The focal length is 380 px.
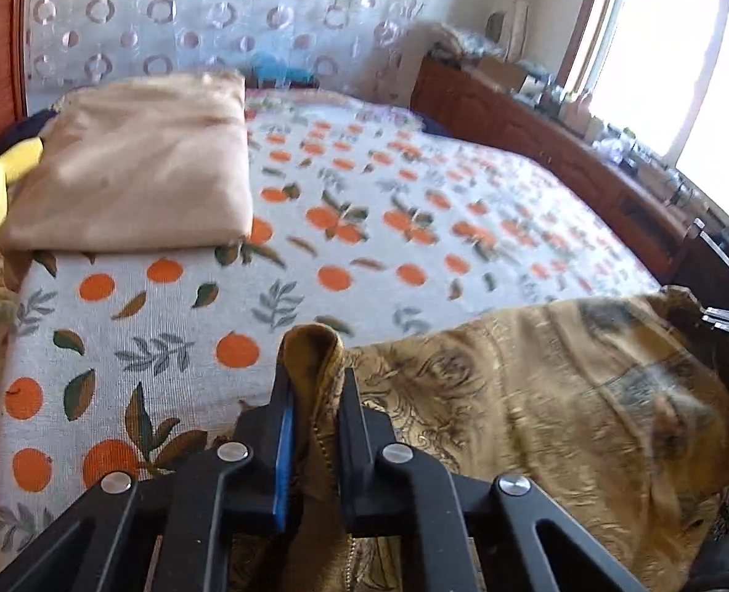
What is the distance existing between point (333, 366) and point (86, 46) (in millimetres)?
2078

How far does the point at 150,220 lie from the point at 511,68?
2028mm

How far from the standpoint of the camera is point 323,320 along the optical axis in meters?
0.194

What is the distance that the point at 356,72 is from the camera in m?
1.898

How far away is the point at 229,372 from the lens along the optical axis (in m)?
0.155

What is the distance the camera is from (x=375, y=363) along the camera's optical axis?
0.564ft

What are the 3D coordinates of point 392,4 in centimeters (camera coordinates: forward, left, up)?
(165.1, -21.7, 160.4)

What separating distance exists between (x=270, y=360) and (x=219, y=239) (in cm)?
8.3

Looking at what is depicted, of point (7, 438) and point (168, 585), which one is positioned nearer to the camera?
point (168, 585)

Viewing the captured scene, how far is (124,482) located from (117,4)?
80.91 inches

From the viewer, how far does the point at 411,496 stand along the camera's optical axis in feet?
0.218

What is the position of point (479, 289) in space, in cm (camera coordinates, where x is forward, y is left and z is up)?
(25.8, -8.1, 0.4)

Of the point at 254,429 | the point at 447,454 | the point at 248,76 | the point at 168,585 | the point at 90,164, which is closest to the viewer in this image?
the point at 168,585

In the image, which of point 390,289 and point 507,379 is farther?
point 390,289

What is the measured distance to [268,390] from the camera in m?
0.156

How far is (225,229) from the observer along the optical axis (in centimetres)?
20.5

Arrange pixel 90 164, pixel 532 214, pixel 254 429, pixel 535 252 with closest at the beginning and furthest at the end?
pixel 254 429 → pixel 90 164 → pixel 535 252 → pixel 532 214

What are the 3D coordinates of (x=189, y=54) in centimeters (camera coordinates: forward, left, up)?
(147.1, 83.7, 121.9)

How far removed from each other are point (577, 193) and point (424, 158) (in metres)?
1.308

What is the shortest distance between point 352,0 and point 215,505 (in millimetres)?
2212

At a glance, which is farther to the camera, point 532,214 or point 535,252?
point 532,214

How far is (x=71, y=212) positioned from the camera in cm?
16.5

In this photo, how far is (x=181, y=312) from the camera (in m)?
0.168
